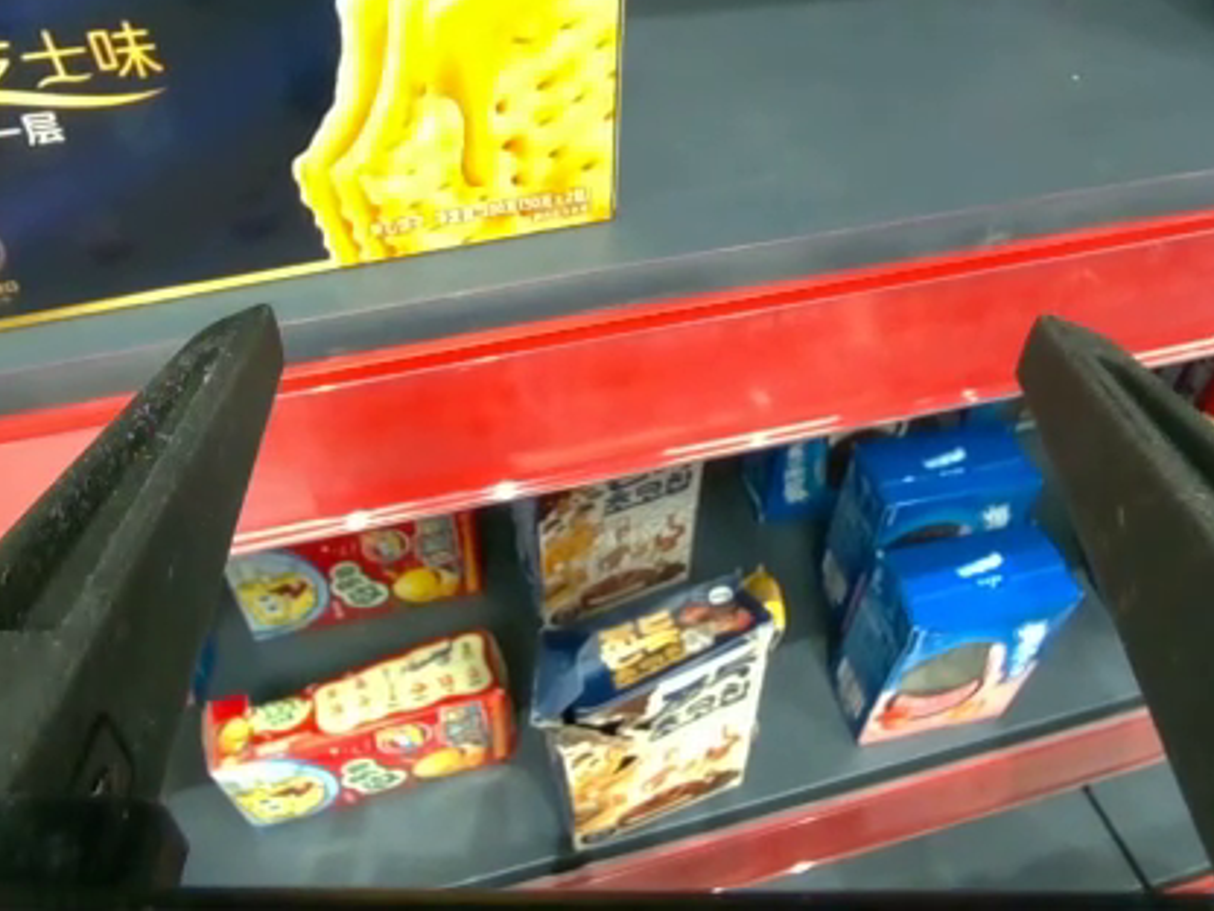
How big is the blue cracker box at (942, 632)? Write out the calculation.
Real size ≈ 13.0 cm
Opposite edges: (835, 655), (1075, 606)
Size in pixels = √((1075 − 835)² + (655 − 606)²) = 245 px
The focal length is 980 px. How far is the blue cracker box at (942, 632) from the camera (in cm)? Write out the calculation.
Depth = focal length × real size / size in pixels = 980 × 13.0 / 245 = 52.0 cm
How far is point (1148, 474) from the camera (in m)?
0.10
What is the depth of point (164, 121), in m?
0.18
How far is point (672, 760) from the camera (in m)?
0.48
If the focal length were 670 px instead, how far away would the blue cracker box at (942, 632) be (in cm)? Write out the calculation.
Depth = focal length × real size / size in pixels = 670 × 13.0 / 245 = 35.6 cm
